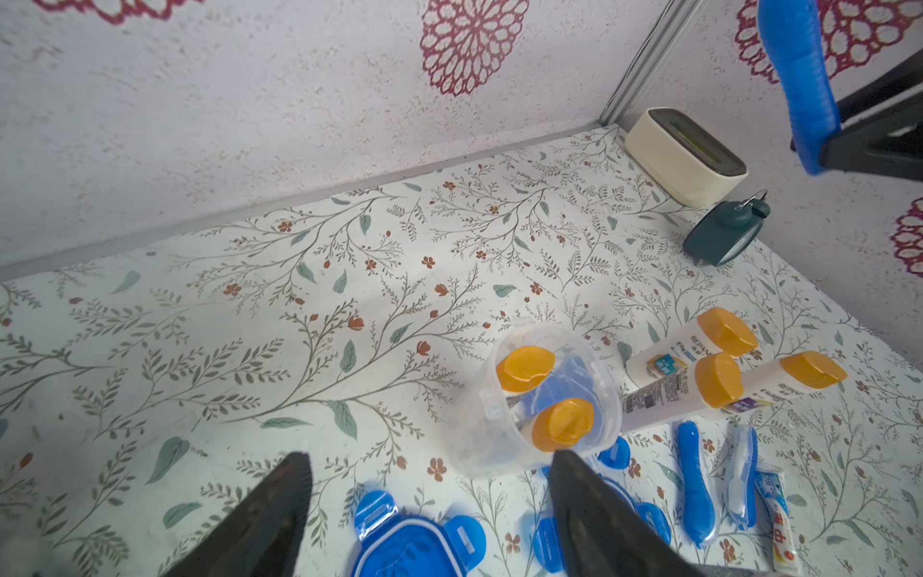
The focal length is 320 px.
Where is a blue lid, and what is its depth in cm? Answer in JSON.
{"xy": [408, 545], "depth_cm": 24.4}
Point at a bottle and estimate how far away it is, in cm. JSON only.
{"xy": [719, 331], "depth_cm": 29.0}
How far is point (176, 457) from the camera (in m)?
0.244
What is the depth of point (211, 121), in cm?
29.8
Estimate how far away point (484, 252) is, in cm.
42.1
